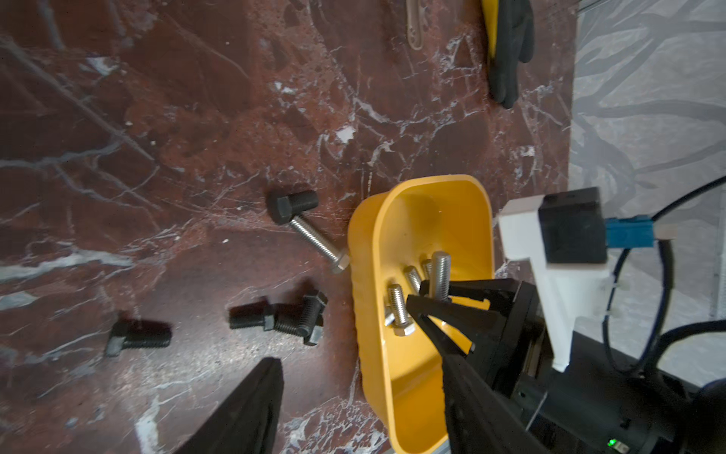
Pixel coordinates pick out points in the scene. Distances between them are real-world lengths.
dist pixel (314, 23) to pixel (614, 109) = 67.9 centimeters.
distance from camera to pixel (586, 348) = 15.5 centimeters.
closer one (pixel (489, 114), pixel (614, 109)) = Pixel (489, 114).
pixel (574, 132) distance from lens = 60.9 centimeters.
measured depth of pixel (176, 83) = 17.7 centimeters.
